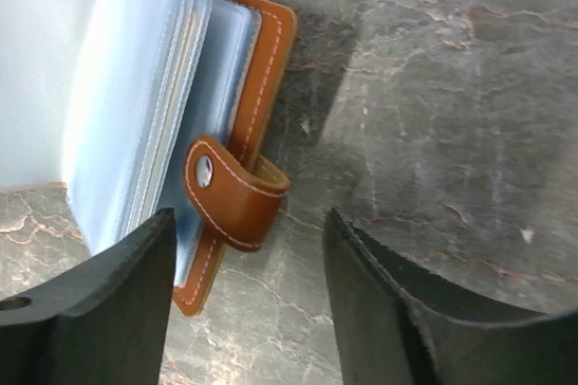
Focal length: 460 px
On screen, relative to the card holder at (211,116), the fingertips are lower.
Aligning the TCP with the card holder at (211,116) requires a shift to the left.
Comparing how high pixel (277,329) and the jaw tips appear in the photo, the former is lower.
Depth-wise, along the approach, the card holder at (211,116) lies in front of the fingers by 13 mm.
